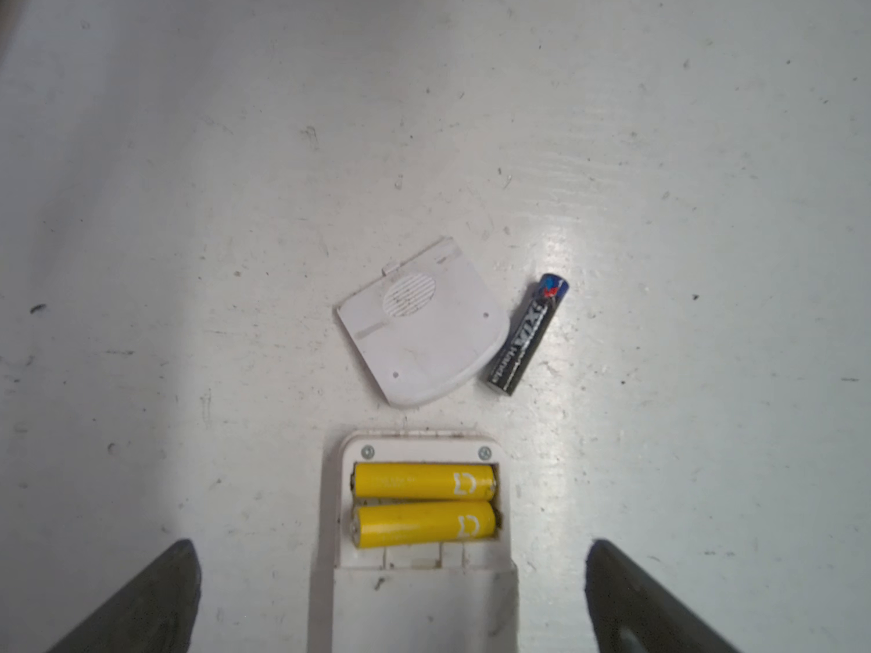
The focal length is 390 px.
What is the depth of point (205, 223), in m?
0.137
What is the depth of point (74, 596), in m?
0.121
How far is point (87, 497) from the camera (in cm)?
12.5
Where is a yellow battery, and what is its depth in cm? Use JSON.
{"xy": [442, 520], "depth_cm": 11.4}
